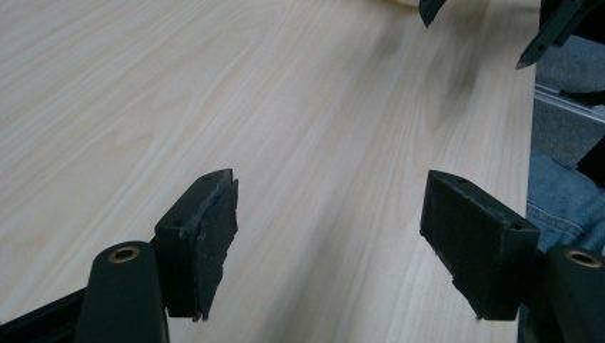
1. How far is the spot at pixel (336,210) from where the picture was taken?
About 183mm
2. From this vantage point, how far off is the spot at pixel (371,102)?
About 232mm
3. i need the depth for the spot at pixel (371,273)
About 164mm
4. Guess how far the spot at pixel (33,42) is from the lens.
About 238mm
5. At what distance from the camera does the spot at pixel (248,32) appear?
About 264mm
